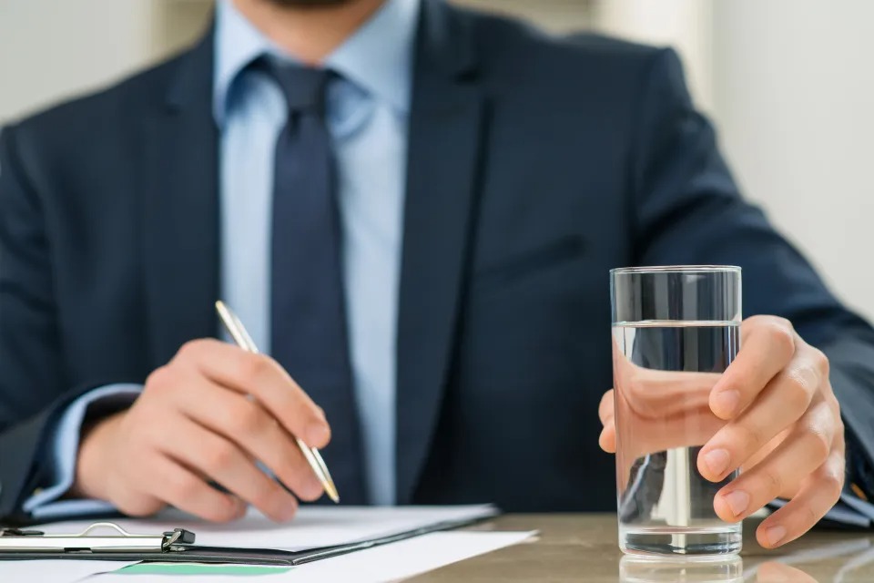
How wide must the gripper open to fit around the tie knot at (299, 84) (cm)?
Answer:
Probably around 3 centimeters.
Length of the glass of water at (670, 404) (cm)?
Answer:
It measures roughly 12 centimeters.
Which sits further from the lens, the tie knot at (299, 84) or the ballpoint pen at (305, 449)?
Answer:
The tie knot is farther.
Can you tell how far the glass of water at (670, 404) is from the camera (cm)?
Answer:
70 centimeters from the camera.
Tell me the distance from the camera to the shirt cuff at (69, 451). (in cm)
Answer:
The depth is 96 centimeters.
